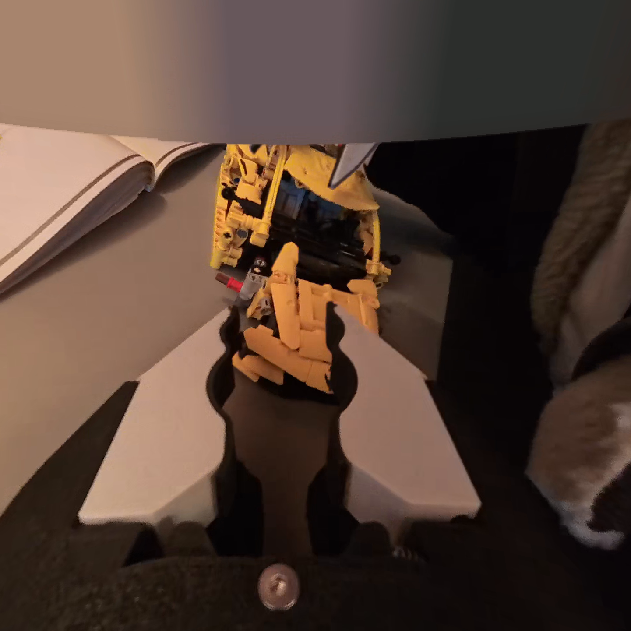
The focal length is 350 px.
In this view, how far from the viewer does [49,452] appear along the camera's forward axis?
123 millimetres

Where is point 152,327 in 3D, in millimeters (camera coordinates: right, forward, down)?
(-86, 179, 7)

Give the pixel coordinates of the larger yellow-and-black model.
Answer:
(276, 212)

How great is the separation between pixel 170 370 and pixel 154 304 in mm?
109

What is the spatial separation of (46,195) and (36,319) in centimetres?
6.7

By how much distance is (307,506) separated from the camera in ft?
0.53

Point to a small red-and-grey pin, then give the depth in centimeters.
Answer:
(237, 284), 20.5 centimeters

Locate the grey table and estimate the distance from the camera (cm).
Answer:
[95,330], 16.2 cm

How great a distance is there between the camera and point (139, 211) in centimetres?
22.7

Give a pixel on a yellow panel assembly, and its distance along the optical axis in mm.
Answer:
(299, 339), 180 mm

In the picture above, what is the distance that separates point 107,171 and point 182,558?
0.684 feet

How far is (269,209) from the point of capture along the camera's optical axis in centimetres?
20.8

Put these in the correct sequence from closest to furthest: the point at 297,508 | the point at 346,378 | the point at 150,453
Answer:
the point at 150,453 → the point at 346,378 → the point at 297,508

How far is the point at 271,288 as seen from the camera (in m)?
0.19

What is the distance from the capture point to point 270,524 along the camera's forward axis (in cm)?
14.8

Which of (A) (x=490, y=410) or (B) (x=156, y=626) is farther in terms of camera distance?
(A) (x=490, y=410)

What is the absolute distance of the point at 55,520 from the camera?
0.181ft

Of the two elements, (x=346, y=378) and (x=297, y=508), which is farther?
(x=297, y=508)

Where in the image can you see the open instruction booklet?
(4, 212)

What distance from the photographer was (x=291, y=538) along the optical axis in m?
0.15

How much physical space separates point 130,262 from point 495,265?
38.4cm

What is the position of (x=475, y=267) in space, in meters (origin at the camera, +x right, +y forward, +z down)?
(0.173, 0.409, -0.050)
